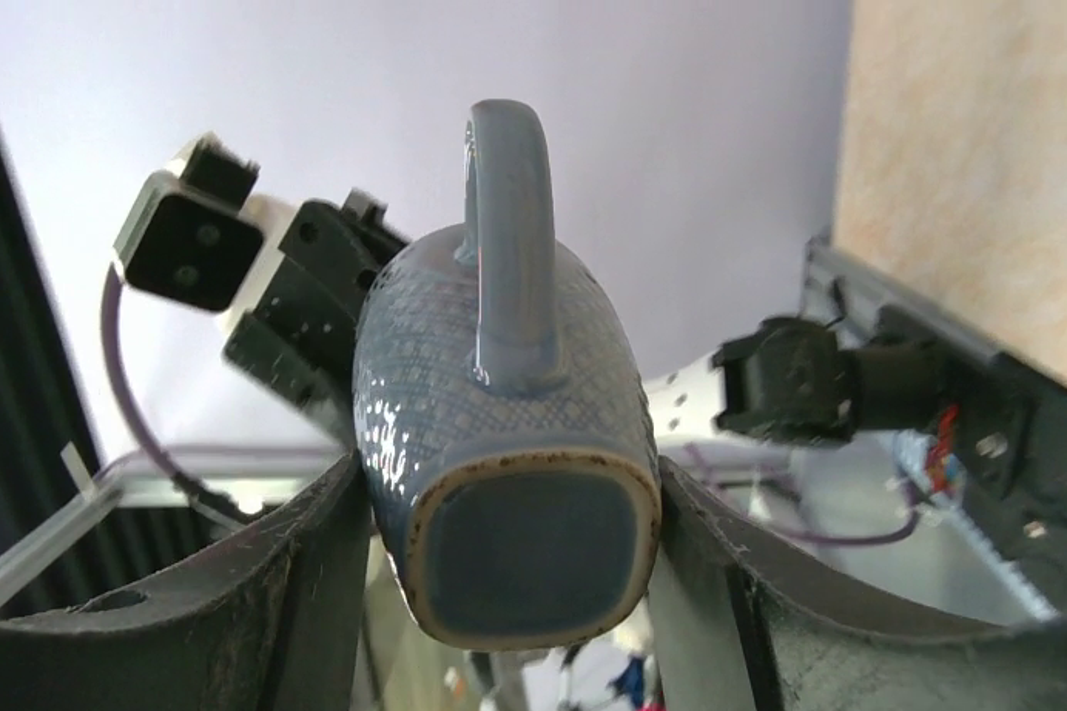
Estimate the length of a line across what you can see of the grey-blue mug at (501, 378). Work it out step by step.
Real size ~ 5.4 cm
Edges: (355, 414), (630, 347)
Apparent size = sqrt((630 - 355)**2 + (414 - 347)**2) = 283 px
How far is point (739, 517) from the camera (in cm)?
10.4
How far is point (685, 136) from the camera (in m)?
0.70
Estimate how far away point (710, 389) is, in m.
0.48
